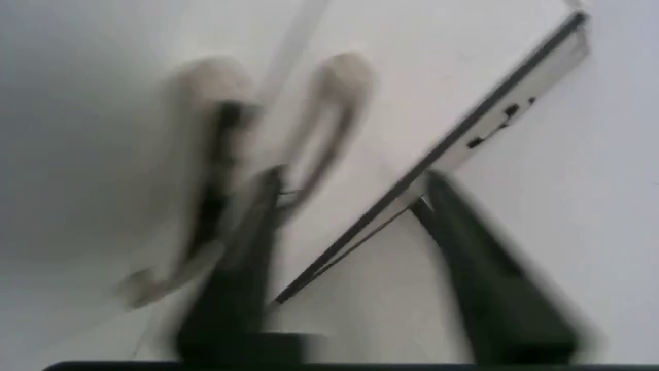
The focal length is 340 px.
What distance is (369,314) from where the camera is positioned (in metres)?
0.908

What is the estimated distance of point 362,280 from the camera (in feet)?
3.144

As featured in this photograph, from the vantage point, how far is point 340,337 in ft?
2.757
